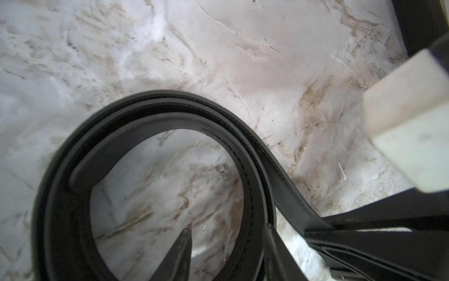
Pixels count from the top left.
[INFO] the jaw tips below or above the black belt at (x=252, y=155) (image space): Below
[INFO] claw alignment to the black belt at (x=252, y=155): Right by 2.0 cm and up by 3.6 cm
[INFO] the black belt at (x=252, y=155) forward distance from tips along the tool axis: 2.7 cm
